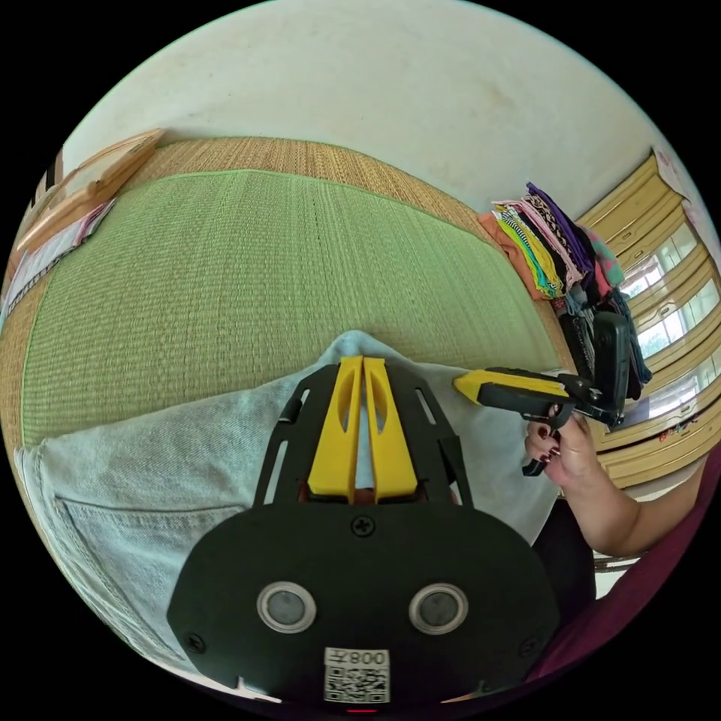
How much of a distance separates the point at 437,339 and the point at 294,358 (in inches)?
10.84

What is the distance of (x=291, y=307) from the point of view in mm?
292

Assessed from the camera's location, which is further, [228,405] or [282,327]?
[282,327]

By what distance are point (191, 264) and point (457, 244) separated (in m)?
0.74

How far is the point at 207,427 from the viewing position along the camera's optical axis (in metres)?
0.16

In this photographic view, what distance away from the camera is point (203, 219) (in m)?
0.27

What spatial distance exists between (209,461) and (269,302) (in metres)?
0.22

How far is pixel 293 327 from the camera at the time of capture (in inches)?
11.20

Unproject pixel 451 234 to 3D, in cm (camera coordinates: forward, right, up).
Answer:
(62.7, 31.6, 46.9)

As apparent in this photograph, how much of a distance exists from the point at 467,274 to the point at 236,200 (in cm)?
63.8

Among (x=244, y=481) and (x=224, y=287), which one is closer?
(x=244, y=481)

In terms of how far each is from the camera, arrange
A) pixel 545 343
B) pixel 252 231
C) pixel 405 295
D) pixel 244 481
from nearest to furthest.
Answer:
pixel 244 481 → pixel 252 231 → pixel 405 295 → pixel 545 343

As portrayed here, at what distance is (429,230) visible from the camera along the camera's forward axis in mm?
562

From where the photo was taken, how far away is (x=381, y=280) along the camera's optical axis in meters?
0.39

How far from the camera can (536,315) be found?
0.79 m

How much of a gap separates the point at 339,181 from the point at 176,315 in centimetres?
55.9

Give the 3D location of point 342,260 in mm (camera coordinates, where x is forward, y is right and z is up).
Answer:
(365, -38, 198)

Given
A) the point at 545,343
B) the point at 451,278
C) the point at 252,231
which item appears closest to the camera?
the point at 252,231

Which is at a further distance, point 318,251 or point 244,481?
point 318,251

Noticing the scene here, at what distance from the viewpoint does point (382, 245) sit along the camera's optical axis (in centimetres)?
43.2

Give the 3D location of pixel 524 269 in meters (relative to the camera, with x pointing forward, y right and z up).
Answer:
(0.818, 0.822, 0.491)

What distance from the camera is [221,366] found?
0.23 metres

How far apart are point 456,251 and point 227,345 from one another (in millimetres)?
683
